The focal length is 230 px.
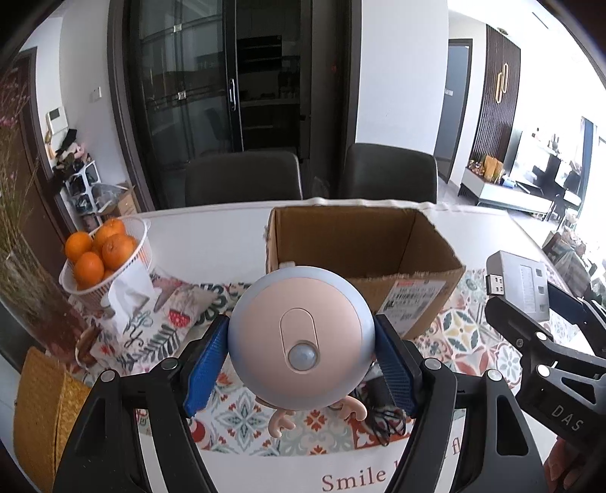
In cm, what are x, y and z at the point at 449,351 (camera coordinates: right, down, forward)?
(25.1, 15.7, 31.1)

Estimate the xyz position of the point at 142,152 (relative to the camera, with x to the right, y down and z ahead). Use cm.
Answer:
(-114.7, -77.0, 128.5)

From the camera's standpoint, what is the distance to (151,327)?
28.0 cm

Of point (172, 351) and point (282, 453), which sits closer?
point (282, 453)

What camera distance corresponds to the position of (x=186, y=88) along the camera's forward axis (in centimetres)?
105.5

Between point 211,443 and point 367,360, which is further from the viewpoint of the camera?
point 211,443

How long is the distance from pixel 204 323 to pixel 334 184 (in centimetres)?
159.4

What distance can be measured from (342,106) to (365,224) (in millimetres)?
1278

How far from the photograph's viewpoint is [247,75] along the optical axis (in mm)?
2497

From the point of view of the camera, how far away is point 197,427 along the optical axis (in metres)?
0.233

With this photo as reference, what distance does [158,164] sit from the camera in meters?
1.378

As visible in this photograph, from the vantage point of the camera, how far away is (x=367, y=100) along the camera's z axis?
111.5 centimetres

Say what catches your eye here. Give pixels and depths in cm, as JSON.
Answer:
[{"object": "box", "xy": [364, 243], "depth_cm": 37.8}, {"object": "round pink-and-blue night light", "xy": [299, 341], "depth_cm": 9.1}, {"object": "tissue pack", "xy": [127, 300], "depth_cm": 25.8}]

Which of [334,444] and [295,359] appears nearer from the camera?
[295,359]

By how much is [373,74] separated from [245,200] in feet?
3.654

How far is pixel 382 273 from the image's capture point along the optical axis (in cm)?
42.7

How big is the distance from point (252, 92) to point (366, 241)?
3391 mm

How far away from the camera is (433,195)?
0.796 metres
